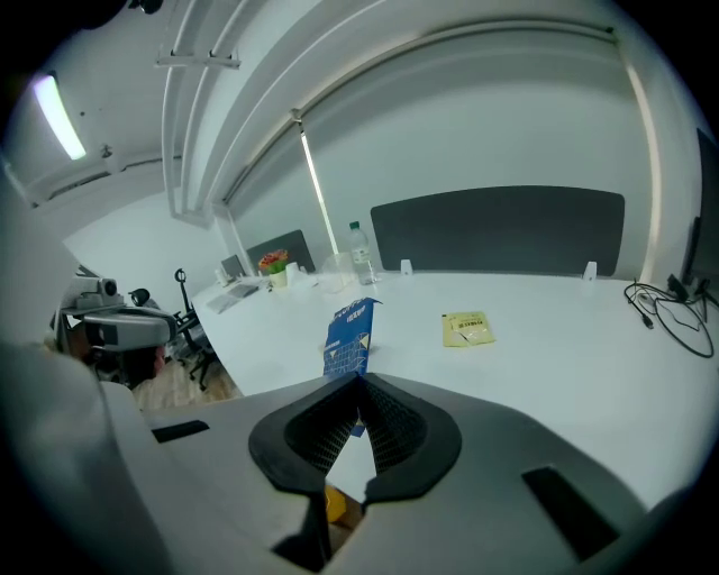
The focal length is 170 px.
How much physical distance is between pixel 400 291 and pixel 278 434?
1.588 ft

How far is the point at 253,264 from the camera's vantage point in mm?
1279

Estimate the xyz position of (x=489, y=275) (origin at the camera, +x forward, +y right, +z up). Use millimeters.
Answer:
(433, 383, 49)

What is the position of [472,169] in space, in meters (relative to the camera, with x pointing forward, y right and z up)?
(0.510, 0.441, 0.484)

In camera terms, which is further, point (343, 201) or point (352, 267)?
point (343, 201)

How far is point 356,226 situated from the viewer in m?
0.533

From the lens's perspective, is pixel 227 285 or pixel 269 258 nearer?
pixel 269 258

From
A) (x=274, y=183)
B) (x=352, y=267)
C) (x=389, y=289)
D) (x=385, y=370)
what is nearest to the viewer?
(x=385, y=370)

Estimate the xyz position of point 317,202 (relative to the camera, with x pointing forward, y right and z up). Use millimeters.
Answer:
(1030, -281, 592)

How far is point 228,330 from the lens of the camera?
551 millimetres

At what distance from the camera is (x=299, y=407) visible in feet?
0.201

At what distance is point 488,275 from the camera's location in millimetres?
435

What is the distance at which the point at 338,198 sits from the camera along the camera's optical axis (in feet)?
3.028

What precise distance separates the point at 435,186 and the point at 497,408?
81.0 cm

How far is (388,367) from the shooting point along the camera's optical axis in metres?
0.271

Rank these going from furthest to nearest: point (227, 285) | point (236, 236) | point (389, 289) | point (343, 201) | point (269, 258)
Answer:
point (236, 236), point (227, 285), point (343, 201), point (269, 258), point (389, 289)

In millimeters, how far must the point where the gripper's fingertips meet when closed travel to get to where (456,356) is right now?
226

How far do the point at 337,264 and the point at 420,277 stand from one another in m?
0.309

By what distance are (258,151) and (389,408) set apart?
1.787m

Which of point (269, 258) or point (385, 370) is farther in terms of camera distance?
point (269, 258)

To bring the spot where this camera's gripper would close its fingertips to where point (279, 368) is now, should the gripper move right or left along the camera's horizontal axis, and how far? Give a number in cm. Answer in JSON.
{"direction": "left", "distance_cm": 16.5}

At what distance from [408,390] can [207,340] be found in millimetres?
2041

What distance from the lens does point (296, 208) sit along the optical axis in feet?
3.816

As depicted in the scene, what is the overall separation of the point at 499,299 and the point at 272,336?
0.597 meters

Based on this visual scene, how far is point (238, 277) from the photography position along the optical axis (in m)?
1.672

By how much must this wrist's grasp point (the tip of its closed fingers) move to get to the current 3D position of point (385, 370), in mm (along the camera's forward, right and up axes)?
(162, 50, -77)

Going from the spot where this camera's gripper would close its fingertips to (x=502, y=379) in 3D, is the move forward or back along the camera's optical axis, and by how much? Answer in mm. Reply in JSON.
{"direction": "forward", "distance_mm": 79}
